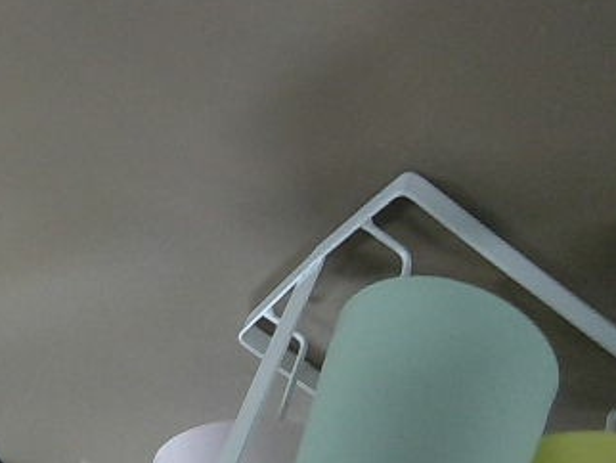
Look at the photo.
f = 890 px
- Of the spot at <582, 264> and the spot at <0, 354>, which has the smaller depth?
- the spot at <582, 264>
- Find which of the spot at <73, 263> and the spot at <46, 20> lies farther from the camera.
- the spot at <73, 263>
